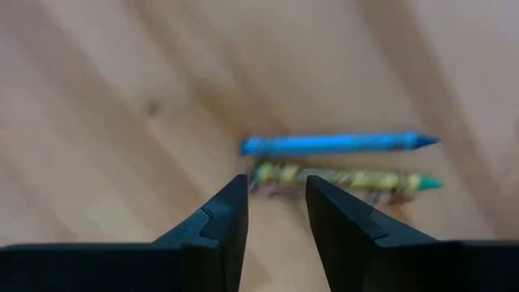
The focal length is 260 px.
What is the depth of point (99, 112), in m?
0.138
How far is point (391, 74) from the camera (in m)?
0.119
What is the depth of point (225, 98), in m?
0.130
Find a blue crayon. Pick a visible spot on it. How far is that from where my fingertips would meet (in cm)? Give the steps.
Where the fingertips would meet: pixel (283, 190), depth ≈ 10.9 cm
Blue crayon: pixel (336, 143), depth ≈ 12.6 cm
Forward = object depth - fingertip depth = 12.6 - 10.9 = 1.7 cm
Right of the fingertips ≈ 2.7 cm
Down from the fingertips ≈ -1.9 cm
Straight-line distance = sqrt(forward^2 + right^2 + down^2) = sqrt(1.7^2 + 2.7^2 + (-1.9)^2) = 3.7 cm
